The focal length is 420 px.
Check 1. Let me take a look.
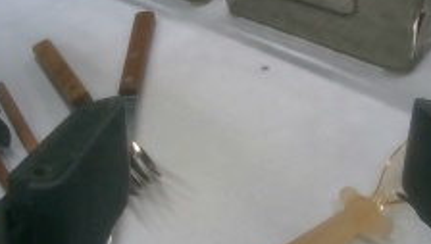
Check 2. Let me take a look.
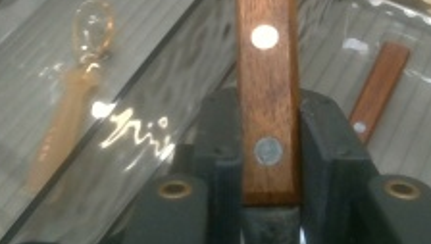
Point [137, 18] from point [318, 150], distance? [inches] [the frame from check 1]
about 7.5 inches
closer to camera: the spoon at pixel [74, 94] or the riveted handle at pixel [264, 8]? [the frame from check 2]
the riveted handle
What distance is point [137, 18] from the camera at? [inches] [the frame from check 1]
about 13.1 inches
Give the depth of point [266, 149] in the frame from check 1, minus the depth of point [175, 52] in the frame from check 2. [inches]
1.4 inches
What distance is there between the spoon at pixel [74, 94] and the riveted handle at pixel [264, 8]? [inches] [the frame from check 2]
about 7.2 inches
